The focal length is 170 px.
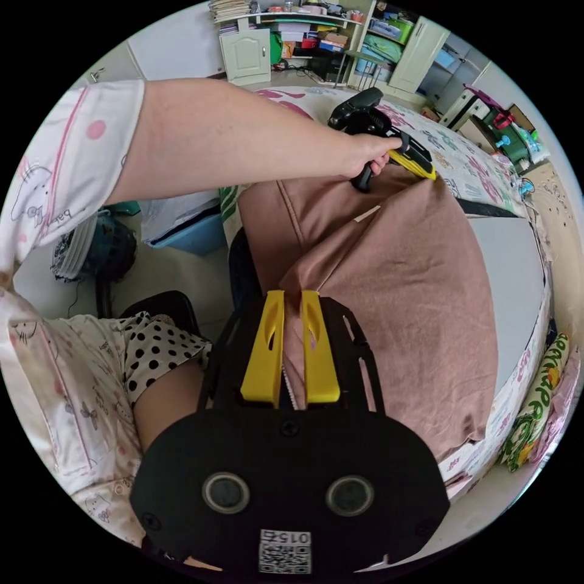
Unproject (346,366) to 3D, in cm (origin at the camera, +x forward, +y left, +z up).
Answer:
(7.0, -2.3, -3.1)

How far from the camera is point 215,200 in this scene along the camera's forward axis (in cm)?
41.1

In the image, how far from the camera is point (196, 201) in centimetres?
39.3

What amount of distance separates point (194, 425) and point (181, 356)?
11.25 inches

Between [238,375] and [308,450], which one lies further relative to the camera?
[238,375]

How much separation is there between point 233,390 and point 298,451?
0.03 meters

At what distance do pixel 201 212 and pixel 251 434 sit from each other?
0.55 m

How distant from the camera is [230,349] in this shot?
3.01 inches

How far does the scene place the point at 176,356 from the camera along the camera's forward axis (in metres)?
0.25

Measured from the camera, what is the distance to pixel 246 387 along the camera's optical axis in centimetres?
6.2

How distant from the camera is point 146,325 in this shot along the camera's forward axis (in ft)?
0.89

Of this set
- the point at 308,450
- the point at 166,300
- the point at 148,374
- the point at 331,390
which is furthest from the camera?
the point at 166,300

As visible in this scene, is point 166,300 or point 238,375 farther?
point 166,300

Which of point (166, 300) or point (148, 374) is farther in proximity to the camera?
point (166, 300)

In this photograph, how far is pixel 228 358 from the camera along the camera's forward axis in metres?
0.07

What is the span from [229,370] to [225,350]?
0.038 ft

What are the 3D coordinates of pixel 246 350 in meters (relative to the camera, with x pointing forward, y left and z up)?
(0.077, 0.022, -0.025)

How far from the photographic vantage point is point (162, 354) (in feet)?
0.77

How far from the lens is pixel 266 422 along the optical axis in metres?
0.05

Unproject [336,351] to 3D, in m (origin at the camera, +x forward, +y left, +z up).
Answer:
(0.076, -0.020, -0.026)

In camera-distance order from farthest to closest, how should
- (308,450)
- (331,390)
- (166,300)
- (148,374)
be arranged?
(166,300) → (148,374) → (331,390) → (308,450)

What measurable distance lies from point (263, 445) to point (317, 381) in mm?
33

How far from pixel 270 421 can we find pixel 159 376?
0.27m
